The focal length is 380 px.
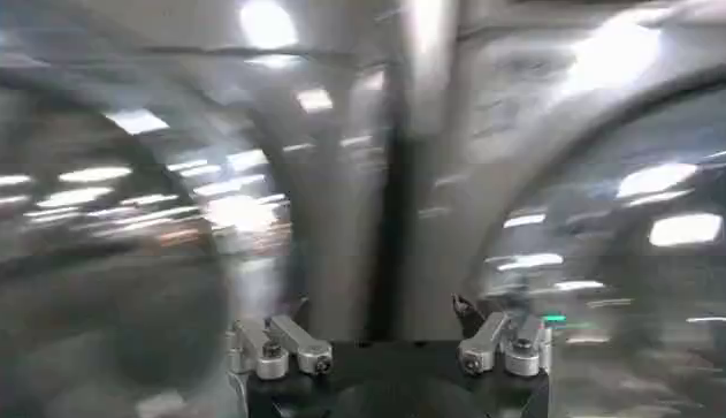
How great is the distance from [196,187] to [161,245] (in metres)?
0.090

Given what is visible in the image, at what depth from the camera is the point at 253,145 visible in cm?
51.1

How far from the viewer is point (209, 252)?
1.640ft

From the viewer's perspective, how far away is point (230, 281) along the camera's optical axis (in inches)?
19.58

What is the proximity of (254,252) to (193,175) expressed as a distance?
12.9 cm

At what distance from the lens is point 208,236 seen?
500 millimetres

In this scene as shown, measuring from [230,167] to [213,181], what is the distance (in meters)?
0.029

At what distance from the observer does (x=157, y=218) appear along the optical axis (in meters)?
0.503

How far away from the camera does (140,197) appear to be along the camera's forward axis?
1.656 ft

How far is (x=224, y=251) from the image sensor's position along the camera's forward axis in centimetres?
49.9

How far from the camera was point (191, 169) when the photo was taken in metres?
0.504

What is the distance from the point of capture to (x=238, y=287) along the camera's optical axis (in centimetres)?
49.7

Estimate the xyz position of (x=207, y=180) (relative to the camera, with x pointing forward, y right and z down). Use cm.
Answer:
(50.2, -20.3, -3.7)

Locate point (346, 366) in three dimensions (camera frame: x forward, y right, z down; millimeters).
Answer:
(188, -8, 78)

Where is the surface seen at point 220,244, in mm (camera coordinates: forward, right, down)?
(499, -186, 47)
